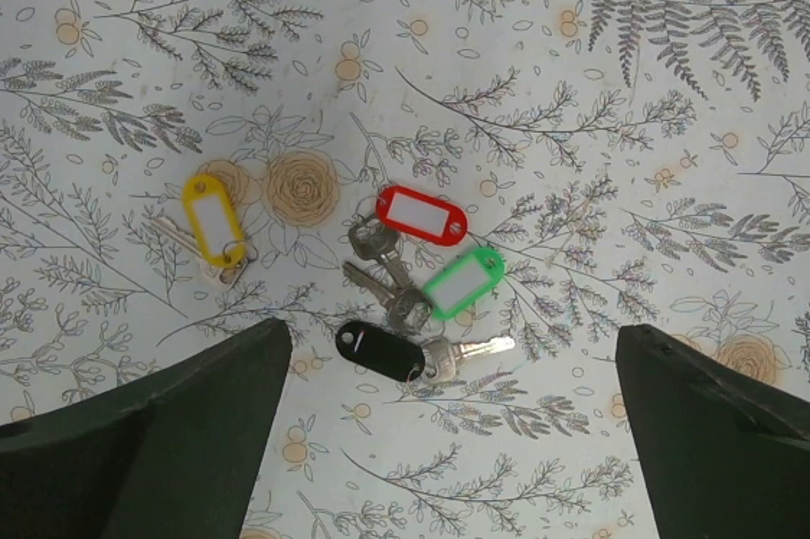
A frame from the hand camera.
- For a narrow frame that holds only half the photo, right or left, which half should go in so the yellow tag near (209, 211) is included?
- Left
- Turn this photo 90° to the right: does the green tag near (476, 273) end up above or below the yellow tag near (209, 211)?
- Below
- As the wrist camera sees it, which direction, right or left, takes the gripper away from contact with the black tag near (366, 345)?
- Right
